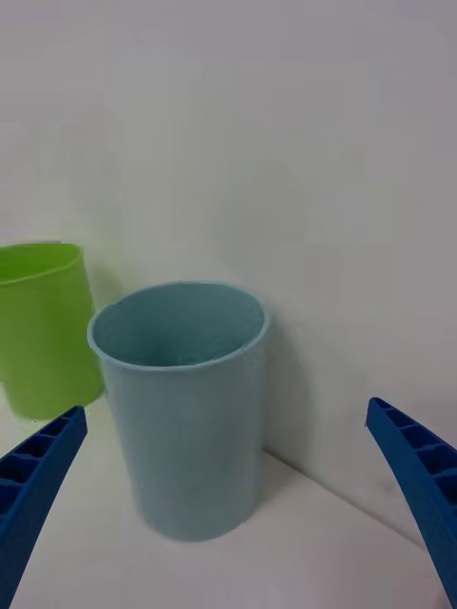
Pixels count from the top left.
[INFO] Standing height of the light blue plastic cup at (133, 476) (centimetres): 22.2
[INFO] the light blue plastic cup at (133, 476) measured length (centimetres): 26.3
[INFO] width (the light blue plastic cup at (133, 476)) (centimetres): 14.4
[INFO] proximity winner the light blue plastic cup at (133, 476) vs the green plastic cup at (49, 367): light blue plastic cup
